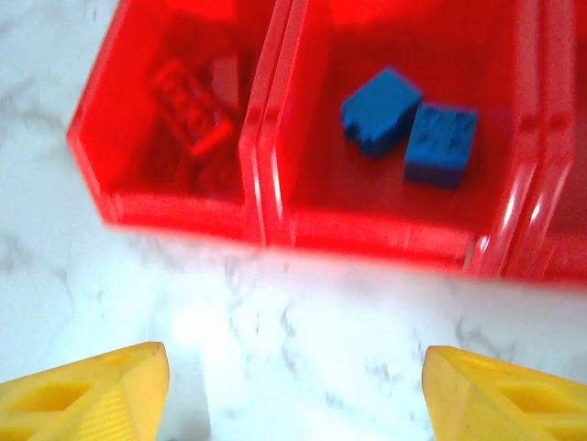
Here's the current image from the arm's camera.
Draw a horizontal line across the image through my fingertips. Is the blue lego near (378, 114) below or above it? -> above
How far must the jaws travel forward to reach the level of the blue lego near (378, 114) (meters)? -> approx. 0.151m
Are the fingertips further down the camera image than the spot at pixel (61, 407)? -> no
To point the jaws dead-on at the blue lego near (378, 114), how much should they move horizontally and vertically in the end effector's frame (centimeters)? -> 4.8cm right and 4.2cm up
